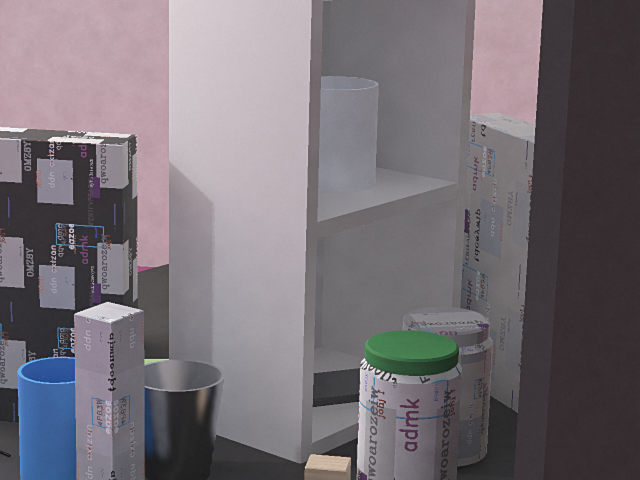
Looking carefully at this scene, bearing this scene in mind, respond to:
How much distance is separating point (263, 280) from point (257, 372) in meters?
0.091

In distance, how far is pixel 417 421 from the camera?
1.321 metres

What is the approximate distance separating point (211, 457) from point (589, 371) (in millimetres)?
559

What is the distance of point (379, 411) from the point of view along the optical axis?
52.30 inches

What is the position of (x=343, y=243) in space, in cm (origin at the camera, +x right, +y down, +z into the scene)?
(2.5, 0.4, 169.5)

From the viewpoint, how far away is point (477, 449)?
1.462 m

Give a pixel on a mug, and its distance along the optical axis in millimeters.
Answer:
[47, 419], 1362 millimeters

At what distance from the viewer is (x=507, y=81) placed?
185.34 inches

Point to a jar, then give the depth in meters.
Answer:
(409,407), 1.317 meters

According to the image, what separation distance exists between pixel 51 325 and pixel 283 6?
15.26 inches

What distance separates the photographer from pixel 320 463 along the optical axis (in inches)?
53.54

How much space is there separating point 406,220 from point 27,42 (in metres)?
3.435

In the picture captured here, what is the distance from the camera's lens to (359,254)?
1684 mm

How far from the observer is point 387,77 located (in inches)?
63.68

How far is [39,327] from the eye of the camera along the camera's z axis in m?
1.518

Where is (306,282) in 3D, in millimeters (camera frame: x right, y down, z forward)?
(-12, 38, 1422)

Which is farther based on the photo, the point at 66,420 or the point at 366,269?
the point at 366,269

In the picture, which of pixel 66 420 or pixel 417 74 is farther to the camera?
pixel 417 74

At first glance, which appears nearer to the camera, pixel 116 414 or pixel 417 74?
pixel 116 414
